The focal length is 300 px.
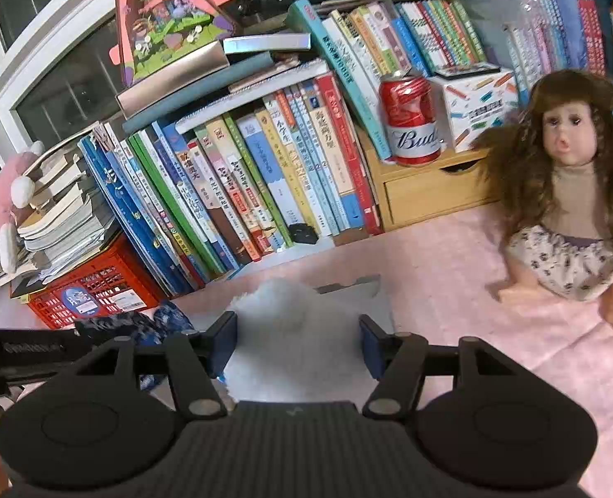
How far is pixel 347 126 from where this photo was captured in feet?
1.11

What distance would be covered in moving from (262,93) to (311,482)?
1.214 ft

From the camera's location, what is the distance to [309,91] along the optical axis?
0.34 m

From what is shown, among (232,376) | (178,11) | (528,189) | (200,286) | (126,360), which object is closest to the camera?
(126,360)

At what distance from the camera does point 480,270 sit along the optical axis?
31.8 centimetres

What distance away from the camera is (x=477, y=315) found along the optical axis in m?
0.28

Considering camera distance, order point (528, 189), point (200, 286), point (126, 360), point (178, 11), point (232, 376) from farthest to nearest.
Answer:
point (200, 286), point (178, 11), point (528, 189), point (232, 376), point (126, 360)

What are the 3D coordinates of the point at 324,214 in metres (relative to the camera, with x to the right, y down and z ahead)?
(0.027, -0.051, 0.457)

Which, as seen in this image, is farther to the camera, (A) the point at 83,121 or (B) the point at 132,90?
(A) the point at 83,121

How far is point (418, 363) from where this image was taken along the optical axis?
0.248ft

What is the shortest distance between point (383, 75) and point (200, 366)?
1.216ft

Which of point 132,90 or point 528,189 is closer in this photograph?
point 528,189

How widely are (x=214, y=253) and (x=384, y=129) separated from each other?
1.027 feet

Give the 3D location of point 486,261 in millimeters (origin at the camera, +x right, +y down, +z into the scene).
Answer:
(215, 15, 323)

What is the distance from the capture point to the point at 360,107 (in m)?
0.36

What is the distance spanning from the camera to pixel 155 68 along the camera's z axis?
0.34 meters

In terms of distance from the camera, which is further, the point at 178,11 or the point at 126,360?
the point at 178,11

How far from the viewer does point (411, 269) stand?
0.36 metres

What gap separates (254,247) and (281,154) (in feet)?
0.50

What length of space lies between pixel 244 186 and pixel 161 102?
0.536 ft

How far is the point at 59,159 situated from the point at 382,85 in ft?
1.50

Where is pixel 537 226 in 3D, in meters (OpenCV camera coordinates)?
(0.259, -0.024, 0.274)

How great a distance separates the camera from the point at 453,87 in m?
0.31
